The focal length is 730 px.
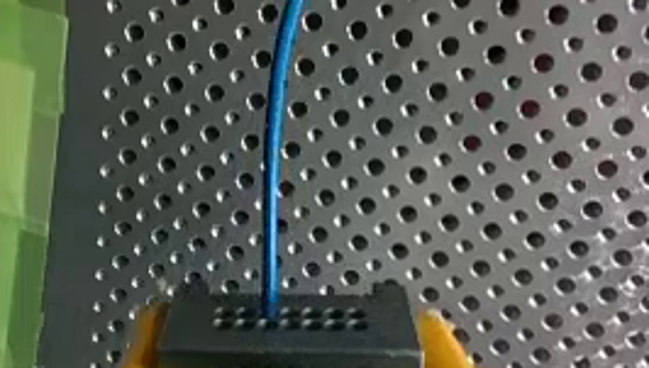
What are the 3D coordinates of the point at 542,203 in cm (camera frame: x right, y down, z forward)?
(10.1, 0.9, 35.0)

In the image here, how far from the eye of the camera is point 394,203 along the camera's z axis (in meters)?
0.35

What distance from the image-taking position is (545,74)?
32.6cm

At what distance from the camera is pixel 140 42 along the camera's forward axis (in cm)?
33.9

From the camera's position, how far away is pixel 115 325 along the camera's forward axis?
398 millimetres

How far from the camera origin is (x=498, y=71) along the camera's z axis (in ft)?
1.07

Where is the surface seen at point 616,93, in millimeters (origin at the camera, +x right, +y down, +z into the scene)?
(124, -38, 326)

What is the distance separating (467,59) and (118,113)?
0.16 metres

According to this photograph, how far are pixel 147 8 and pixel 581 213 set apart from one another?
0.22m

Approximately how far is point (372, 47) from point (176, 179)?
0.376 ft

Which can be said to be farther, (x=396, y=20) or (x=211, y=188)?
(x=211, y=188)

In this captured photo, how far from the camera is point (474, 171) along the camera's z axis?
0.34 m

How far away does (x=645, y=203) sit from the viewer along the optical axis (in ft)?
1.12

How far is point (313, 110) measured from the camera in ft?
1.12

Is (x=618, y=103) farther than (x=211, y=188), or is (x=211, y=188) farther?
(x=211, y=188)

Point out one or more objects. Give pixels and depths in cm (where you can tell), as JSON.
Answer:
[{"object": "perforated table", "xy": [552, 157], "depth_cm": 34.2}, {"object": "connector", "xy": [286, 335]}, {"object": "tape strip", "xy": [6, 157], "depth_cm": 36.7}]

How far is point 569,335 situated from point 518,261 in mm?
48
